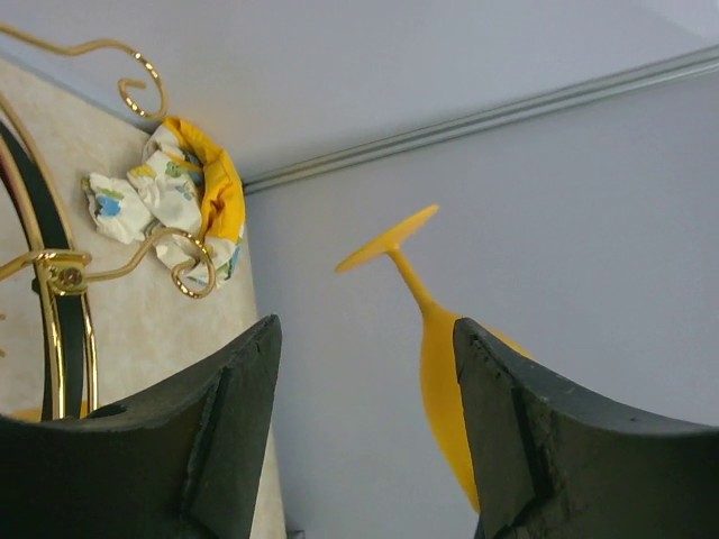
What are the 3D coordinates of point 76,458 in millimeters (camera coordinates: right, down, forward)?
(-32, 21, 48)

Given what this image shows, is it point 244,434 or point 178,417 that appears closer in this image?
point 178,417

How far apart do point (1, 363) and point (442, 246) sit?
673 millimetres

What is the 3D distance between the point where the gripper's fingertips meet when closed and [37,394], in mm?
448

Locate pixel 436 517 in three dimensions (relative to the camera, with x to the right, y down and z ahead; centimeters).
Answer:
(13.0, 44.9, 79.2)

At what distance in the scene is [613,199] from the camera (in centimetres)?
77.9

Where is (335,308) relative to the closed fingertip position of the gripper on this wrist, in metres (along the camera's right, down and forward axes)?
(-0.061, 0.058, 0.741)

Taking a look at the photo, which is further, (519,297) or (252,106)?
(519,297)

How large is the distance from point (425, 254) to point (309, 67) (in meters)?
0.398

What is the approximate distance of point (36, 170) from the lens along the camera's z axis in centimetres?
17.7

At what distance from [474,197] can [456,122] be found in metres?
0.149

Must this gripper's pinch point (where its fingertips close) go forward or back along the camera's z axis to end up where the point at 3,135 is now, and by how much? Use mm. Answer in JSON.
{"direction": "forward", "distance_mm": 24}

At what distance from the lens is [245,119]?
733 millimetres

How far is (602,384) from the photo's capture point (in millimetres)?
749

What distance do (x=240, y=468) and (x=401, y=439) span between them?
2.558 feet

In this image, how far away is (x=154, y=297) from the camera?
2.018ft

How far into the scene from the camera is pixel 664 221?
2.469 ft

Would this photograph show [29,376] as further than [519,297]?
No

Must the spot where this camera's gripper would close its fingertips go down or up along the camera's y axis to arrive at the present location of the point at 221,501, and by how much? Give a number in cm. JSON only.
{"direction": "down", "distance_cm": 2.8}

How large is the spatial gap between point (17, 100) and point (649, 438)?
62.9 cm

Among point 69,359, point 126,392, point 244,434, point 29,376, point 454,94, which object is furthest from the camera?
point 454,94

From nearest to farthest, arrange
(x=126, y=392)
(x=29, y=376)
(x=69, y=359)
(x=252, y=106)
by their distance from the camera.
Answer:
(x=69, y=359) → (x=29, y=376) → (x=126, y=392) → (x=252, y=106)

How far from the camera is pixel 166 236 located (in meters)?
0.605

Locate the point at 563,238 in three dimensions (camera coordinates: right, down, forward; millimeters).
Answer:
(360, -57, 793)

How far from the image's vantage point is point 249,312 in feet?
2.788

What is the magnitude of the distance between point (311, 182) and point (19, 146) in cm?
77.4

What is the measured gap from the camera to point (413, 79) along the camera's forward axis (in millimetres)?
699
